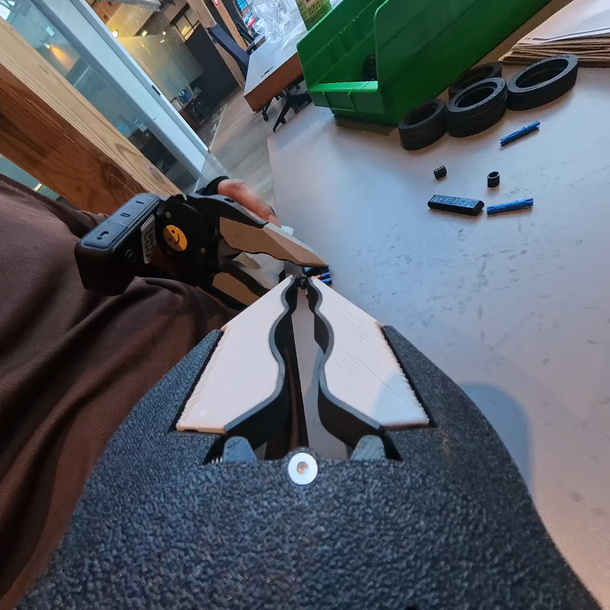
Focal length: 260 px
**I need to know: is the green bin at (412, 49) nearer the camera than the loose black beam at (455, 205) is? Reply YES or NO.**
NO

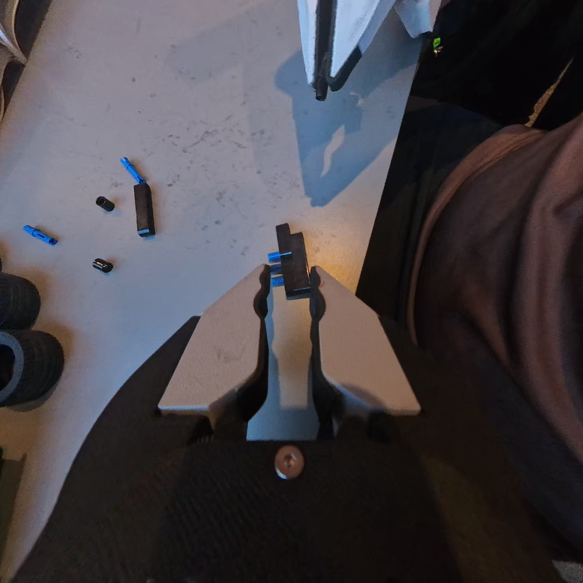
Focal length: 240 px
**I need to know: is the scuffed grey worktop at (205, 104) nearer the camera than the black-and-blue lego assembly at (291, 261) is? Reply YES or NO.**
NO

